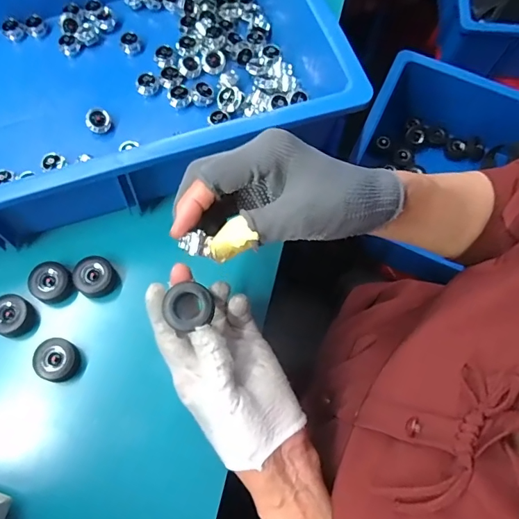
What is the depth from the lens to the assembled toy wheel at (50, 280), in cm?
40.6
